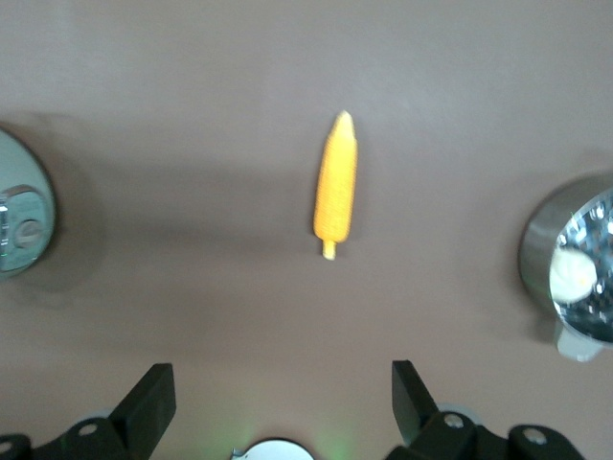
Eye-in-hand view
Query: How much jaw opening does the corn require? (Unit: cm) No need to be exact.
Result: 5
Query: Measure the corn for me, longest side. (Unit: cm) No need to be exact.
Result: 21
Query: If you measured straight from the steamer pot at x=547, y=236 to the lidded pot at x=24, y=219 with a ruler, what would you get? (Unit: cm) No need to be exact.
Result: 71
